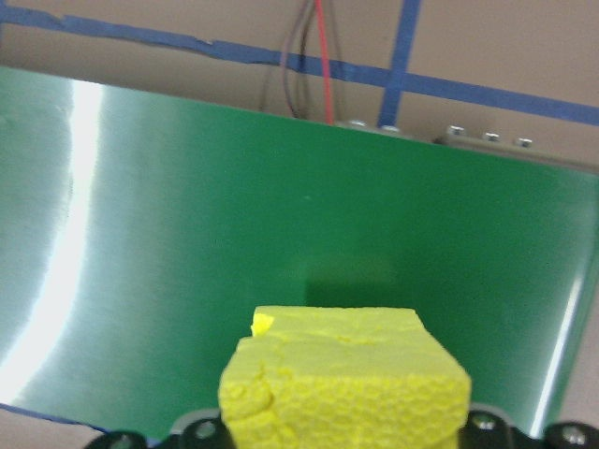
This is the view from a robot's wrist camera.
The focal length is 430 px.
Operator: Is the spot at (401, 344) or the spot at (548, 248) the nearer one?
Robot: The spot at (401, 344).
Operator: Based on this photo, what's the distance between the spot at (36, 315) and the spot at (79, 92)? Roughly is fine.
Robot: 10cm.
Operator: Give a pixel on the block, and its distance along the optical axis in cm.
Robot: (344, 379), 11cm
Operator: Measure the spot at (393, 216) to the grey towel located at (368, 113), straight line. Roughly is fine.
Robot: I can't answer that: there isn't a grey towel in the photo.
